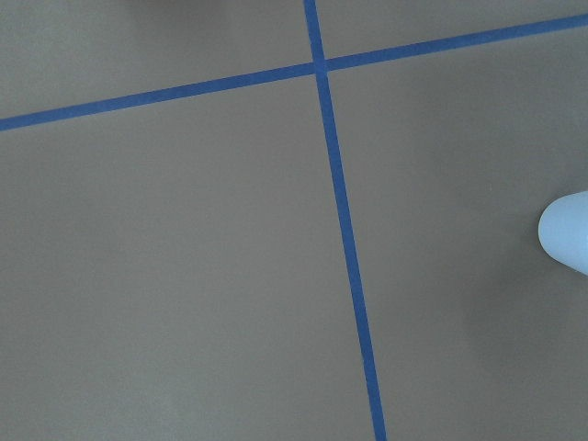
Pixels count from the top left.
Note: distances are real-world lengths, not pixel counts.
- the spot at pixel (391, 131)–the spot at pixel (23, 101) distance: 0.31 m
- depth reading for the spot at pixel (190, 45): 0.36 m
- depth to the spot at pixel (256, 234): 0.37 m
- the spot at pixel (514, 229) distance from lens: 0.36 m
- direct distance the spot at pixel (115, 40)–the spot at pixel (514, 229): 0.37 m
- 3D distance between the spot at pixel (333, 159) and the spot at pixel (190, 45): 0.15 m
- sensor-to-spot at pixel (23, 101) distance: 0.36 m
